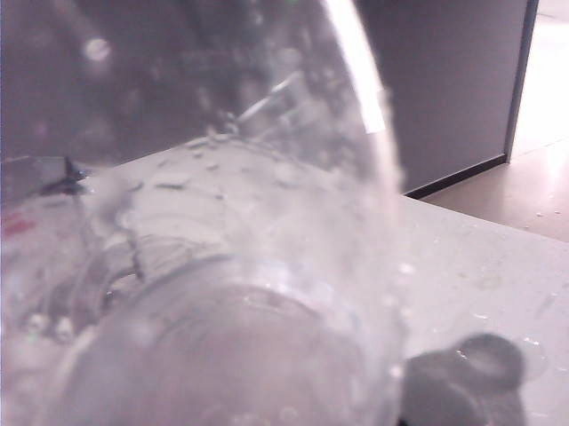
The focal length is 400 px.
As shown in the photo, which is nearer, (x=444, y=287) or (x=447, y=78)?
(x=444, y=287)

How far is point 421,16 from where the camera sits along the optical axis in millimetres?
1623

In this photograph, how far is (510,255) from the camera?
1.008ft

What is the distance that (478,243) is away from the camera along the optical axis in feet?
1.06

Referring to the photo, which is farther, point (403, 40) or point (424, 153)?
point (424, 153)

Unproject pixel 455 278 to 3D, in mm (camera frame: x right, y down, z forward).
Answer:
(118, 48, 290)

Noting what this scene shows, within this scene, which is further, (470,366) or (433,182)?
(433,182)

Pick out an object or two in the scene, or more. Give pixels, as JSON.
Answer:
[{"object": "bottle", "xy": [221, 266]}]

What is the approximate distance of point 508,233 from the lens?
0.33 metres

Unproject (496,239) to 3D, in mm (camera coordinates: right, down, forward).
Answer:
(167, 22, 328)

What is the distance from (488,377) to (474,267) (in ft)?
0.32

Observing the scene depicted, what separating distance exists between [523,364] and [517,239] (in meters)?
0.13

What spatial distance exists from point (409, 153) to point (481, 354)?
70.53 inches

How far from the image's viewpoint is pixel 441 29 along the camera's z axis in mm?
1707

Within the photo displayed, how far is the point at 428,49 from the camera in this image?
1.72 m

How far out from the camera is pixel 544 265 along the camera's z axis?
29.4 cm

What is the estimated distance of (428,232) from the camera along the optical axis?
34.3 centimetres

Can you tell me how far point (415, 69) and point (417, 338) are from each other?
168.9cm
